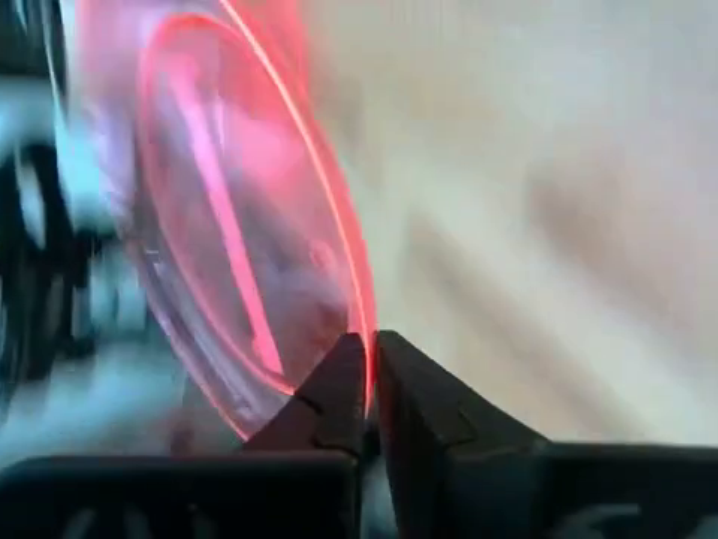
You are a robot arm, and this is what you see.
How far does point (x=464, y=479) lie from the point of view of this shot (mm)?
That's 55 mm.
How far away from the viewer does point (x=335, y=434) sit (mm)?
About 62 mm from the camera.
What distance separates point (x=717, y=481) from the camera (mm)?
Somewhere near 36 mm.
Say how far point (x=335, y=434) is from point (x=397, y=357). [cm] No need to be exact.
That's roughly 3 cm.
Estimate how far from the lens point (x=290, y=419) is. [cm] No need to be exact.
The camera is 7 cm from point (x=290, y=419).
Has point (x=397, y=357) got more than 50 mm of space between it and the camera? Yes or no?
yes
